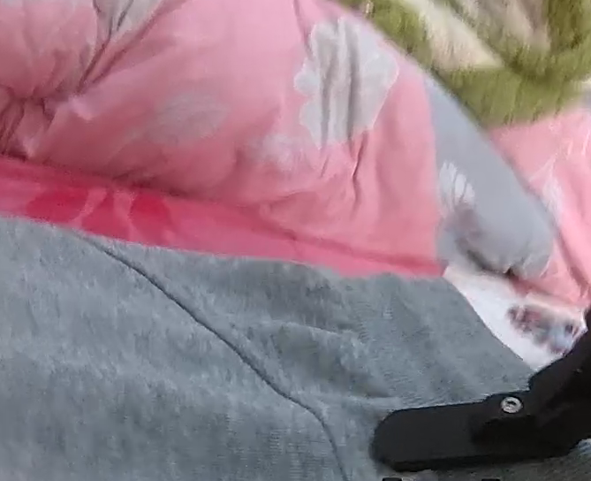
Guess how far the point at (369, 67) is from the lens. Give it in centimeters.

54.0cm

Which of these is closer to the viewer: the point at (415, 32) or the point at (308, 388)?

the point at (308, 388)

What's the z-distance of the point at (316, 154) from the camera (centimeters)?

52.9cm

